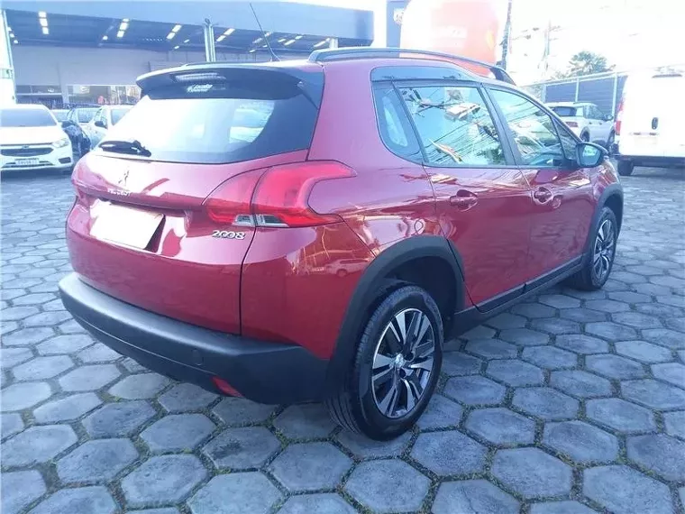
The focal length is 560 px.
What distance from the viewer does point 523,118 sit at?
352 cm

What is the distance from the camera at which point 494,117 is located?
3.20m

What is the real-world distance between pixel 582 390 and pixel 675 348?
3.12ft

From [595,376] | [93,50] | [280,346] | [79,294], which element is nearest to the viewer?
[280,346]

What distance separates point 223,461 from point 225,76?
1647mm

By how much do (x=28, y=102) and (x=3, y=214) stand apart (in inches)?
998

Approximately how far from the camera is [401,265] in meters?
2.46

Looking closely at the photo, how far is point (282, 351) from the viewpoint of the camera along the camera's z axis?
6.75 feet

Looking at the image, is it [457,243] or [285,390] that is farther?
[457,243]

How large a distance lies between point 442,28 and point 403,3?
8.54 metres

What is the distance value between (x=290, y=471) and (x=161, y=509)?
20.6 inches

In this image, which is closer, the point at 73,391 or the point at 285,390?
the point at 285,390

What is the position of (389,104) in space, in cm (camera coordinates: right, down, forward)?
(21, -69, 255)

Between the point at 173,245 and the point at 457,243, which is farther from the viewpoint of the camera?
the point at 457,243

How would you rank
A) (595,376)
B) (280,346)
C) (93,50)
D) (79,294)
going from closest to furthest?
(280,346) → (79,294) → (595,376) → (93,50)

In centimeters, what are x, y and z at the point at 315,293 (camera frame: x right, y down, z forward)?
(-10, 13, 207)

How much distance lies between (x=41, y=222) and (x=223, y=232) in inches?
247

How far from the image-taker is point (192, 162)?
7.31 ft

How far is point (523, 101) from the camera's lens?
360 cm

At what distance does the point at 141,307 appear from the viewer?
235 cm

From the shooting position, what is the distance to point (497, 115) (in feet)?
10.5

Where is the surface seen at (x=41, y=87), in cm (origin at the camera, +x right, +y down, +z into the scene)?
(-1591, -895, 2977)

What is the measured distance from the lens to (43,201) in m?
8.89
